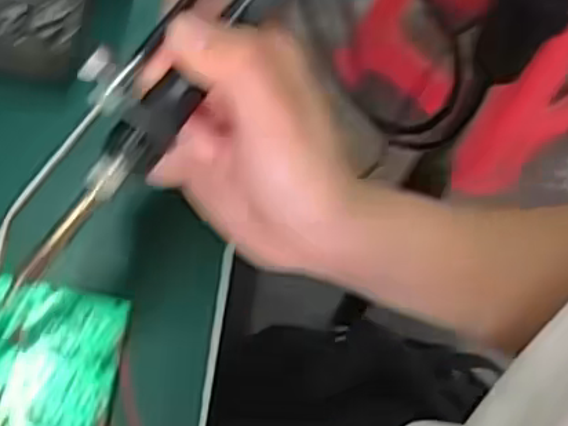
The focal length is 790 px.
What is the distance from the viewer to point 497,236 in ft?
1.158

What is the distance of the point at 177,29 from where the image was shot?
26.3 centimetres

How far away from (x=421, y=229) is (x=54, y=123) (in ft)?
0.607

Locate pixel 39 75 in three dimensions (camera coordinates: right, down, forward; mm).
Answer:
(-116, -65, 354)

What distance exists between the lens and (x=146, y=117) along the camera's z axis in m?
0.262

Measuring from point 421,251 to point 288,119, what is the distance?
0.308 feet

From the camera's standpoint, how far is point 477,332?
15.04 inches

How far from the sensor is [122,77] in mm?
259

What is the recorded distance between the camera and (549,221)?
0.384m

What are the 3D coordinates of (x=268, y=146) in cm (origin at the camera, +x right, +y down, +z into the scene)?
(-0.7, -2.3, 27.2)

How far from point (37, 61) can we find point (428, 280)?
0.200 m

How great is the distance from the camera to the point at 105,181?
258 mm

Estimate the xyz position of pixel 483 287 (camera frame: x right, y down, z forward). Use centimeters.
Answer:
(8.2, 3.1, 36.3)

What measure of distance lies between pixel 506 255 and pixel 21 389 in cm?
21.1

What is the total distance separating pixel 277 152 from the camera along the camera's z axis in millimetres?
274

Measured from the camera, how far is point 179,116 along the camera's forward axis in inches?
10.52
